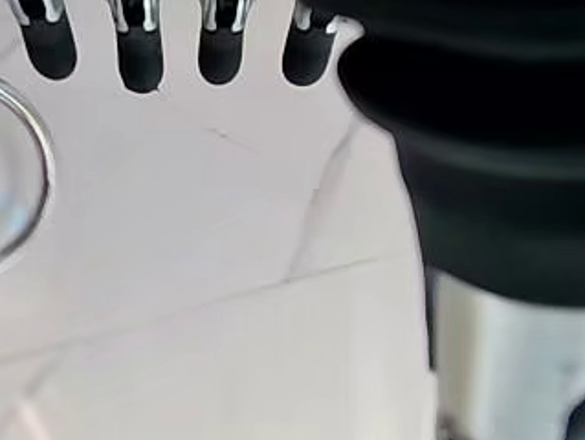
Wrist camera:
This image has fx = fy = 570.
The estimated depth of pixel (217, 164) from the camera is 0.755 metres.
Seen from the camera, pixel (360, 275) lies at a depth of 0.935 metres.
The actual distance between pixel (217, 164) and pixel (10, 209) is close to 0.269 metres.
